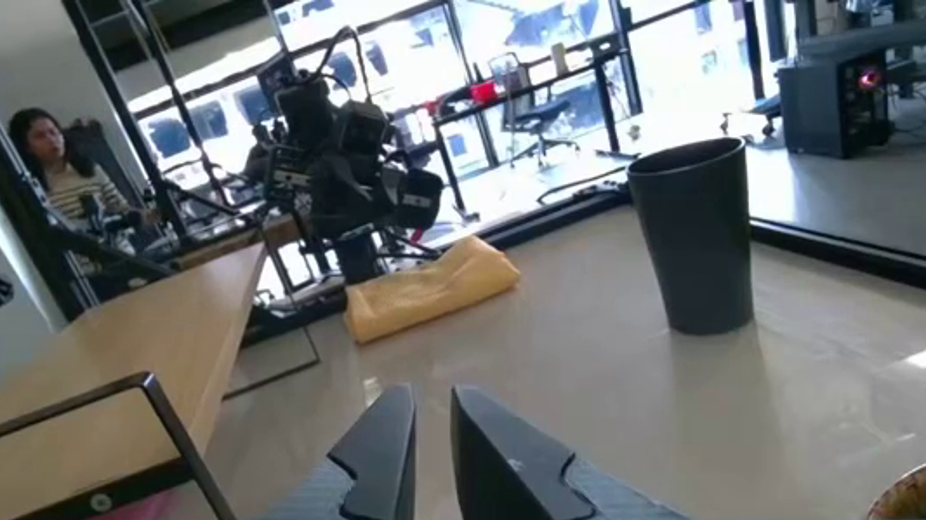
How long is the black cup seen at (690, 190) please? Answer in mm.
141 millimetres or so.
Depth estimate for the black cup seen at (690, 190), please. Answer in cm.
It's about 37.3 centimetres away.
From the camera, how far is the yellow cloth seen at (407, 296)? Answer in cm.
Depth: 65.4 centimetres.
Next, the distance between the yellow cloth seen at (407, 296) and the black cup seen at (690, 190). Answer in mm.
My estimate is 339 millimetres.
